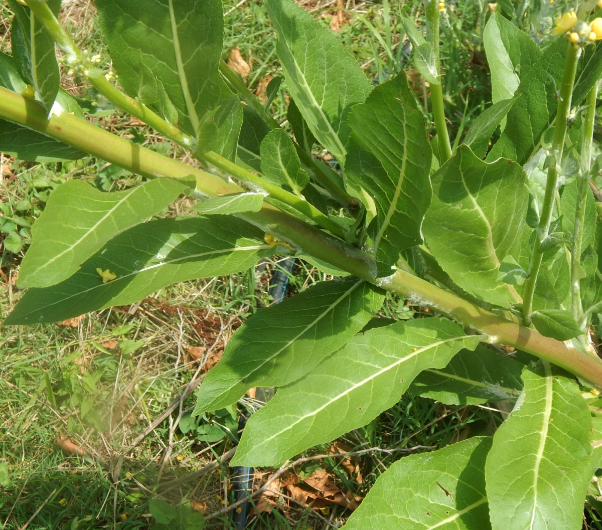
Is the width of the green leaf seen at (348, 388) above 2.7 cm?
yes
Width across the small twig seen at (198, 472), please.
I'd put it at 0.7 cm.
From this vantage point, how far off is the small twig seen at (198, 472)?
Somewhere near 87.7 cm.
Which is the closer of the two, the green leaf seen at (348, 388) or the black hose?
The green leaf, I think.
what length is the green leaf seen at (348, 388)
Somewhere around 18.1 cm.
